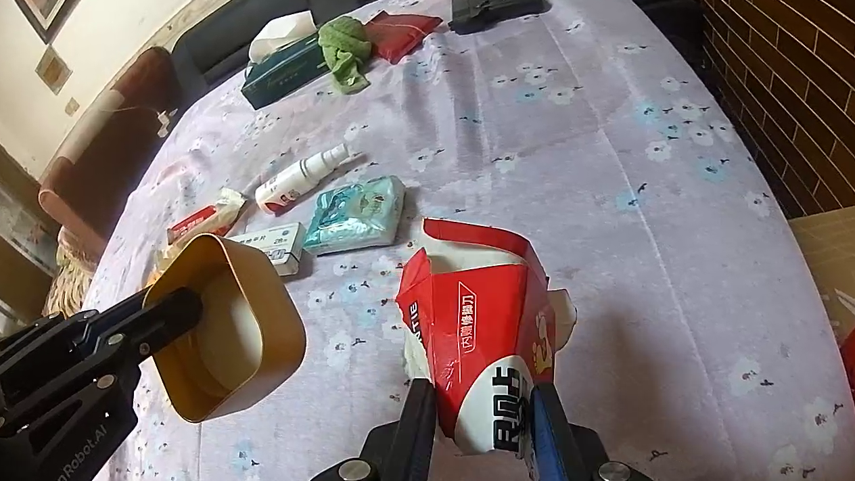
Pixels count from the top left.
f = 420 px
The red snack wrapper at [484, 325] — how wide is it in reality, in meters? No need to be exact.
Probably around 0.05 meters.
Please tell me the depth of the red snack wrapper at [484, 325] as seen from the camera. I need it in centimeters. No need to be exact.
It's 11 centimeters away.
